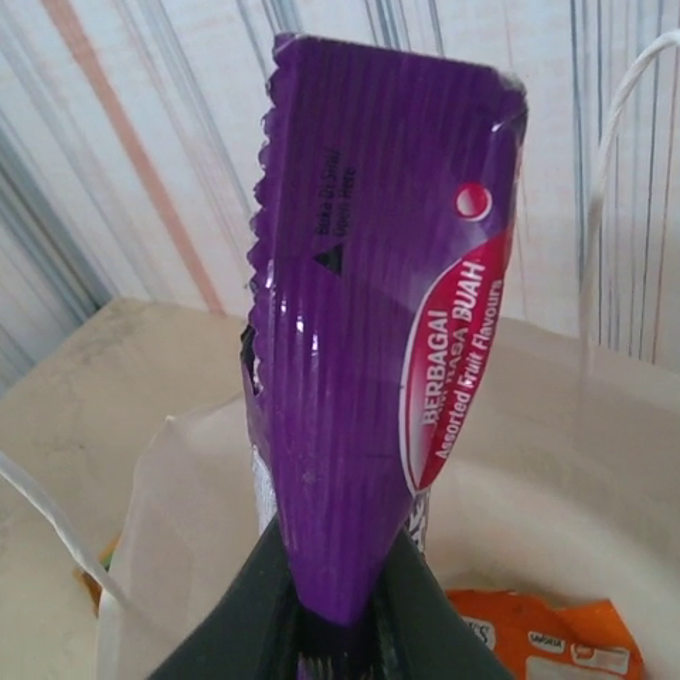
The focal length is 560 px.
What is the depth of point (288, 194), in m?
0.064
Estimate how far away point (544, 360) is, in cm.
21.9
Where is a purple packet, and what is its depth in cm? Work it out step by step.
Location: (369, 340)
Edges: (332, 627), (403, 52)
Apparent span = sqrt((403 - 332)^2 + (627 - 52)^2) = 579 px
Real span: about 7.0 cm
Depth = focal length * real span / apparent span = 560 * 7.0 / 579 = 6.8 cm
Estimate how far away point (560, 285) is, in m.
0.461
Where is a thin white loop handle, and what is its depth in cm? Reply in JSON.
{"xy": [631, 128], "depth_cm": 35.5}
